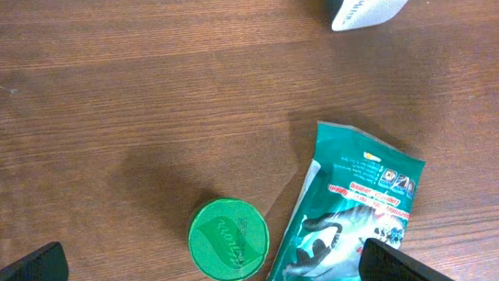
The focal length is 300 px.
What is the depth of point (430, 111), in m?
0.371
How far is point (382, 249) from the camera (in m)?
0.085
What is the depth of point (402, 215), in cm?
31.9
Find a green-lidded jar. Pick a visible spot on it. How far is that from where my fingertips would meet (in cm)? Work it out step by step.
Where the fingertips would meet: at (212, 257), depth ≈ 9.5 cm
Green-lidded jar: at (227, 230), depth ≈ 24.4 cm
Forward = object depth - fingertip depth = 24.4 - 9.5 = 14.9 cm
Right of the fingertips ≈ 1.1 cm
Down from the fingertips ≈ 3.0 cm
Straight-line distance = √(forward² + right² + down²) = √(14.9² + 1.1² + 3.0²) = 15.2 cm
